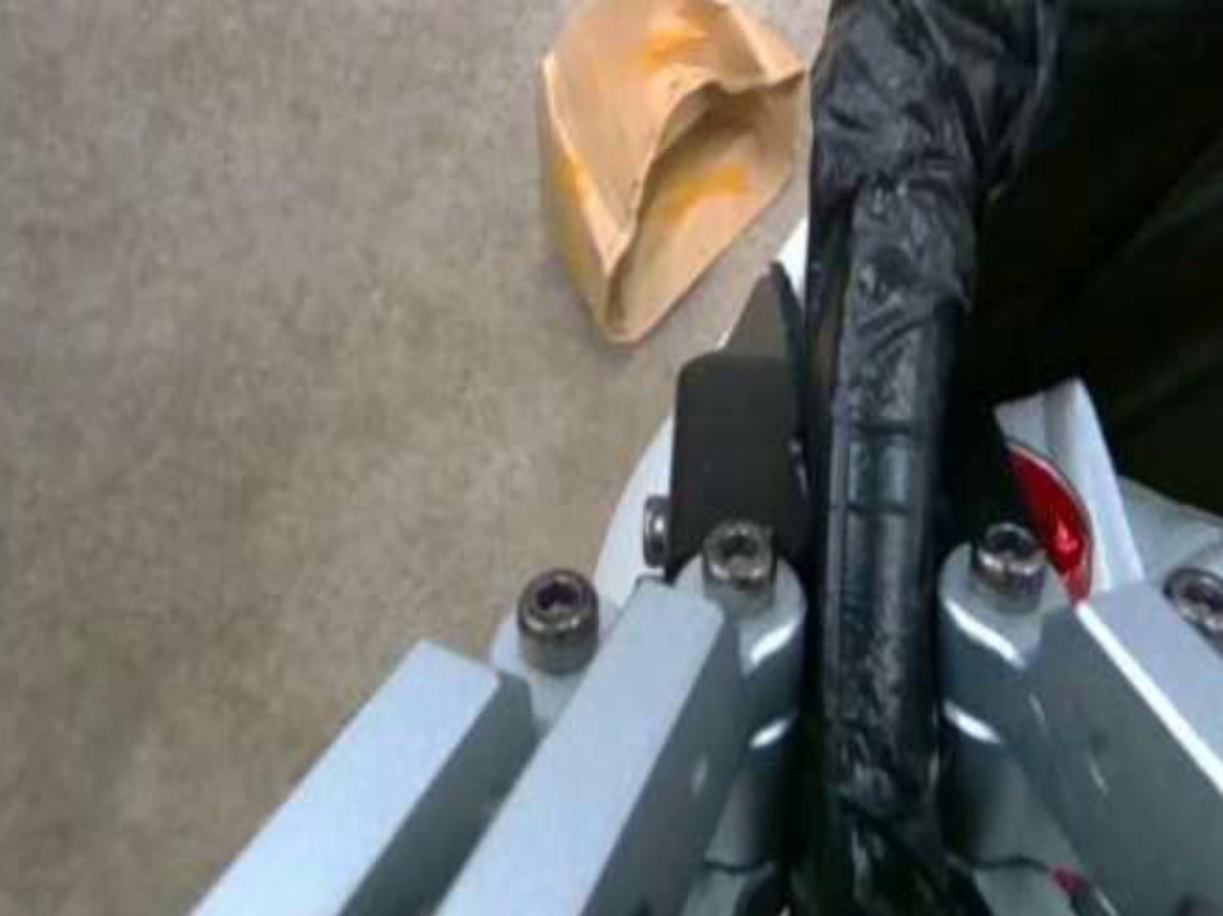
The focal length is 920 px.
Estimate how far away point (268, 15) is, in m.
0.546
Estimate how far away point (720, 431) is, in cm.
11.1
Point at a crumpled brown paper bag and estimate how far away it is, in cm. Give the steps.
Position in the image: (657, 157)
Edges: (551, 48), (742, 235)
Size in pixels = √((742 - 551)² + (235 - 48)²) = 267 px
Real size ≈ 13.9 cm
Distance = focal length × real size / size in pixels = 920 × 13.9 / 267 = 47.9 cm
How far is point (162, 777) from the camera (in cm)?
38.3
